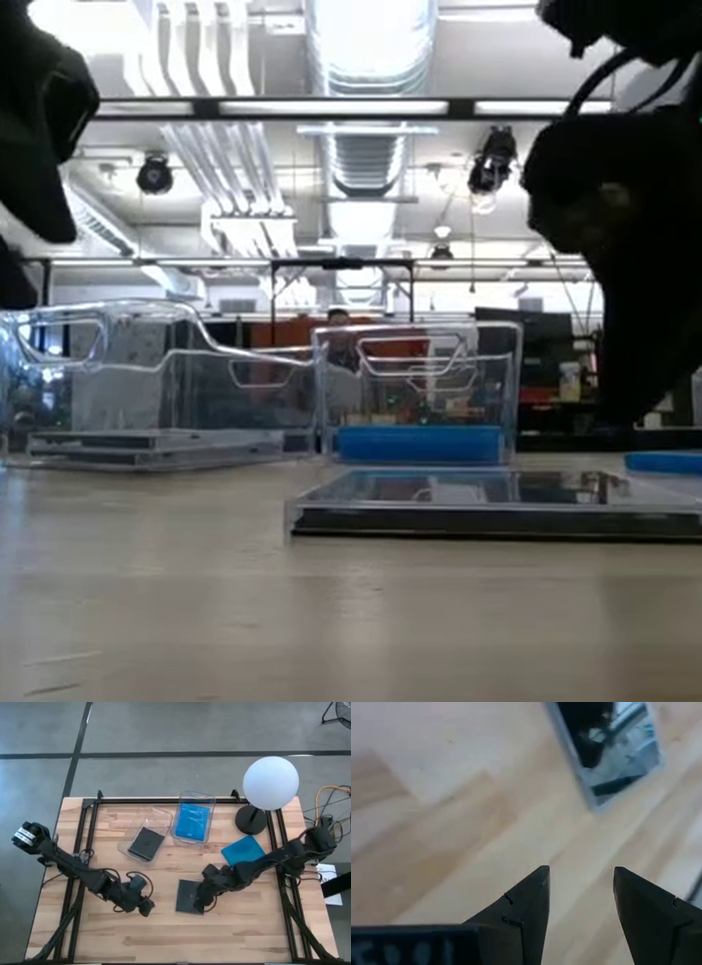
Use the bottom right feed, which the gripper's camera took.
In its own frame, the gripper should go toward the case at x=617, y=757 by 5 centimeters to the right and 5 centimeters up.
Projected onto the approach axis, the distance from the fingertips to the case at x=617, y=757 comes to 16 centimeters.
